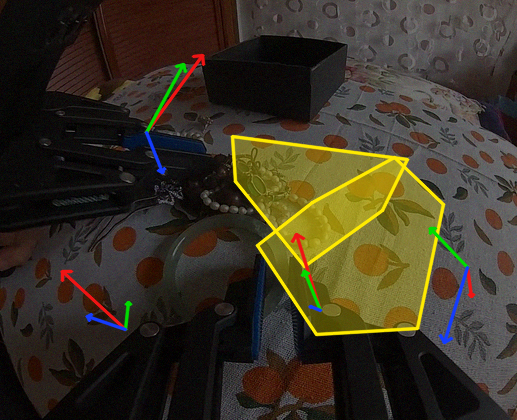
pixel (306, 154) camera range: 187 mm
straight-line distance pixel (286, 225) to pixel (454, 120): 261 mm
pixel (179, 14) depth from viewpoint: 815 mm
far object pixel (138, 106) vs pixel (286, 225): pixel (138, 106)
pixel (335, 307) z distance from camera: 77 mm
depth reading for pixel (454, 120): 210 mm
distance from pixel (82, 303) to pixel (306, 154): 202 mm
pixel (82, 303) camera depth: 123 mm
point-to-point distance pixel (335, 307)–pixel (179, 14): 1267 mm
